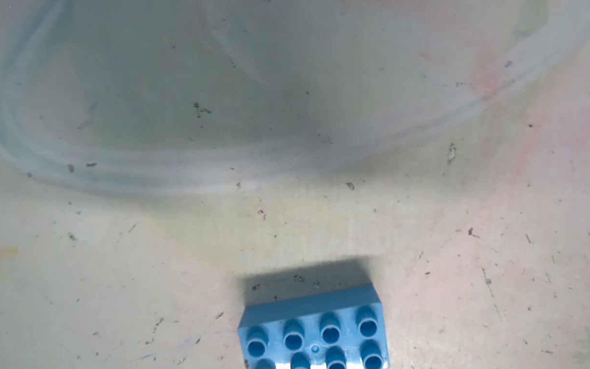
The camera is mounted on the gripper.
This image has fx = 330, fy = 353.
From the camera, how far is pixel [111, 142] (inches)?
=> 6.0 in
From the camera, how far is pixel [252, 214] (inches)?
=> 6.0 in
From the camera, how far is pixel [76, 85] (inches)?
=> 5.9 in
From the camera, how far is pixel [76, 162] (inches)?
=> 6.1 in
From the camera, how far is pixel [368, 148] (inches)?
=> 5.8 in
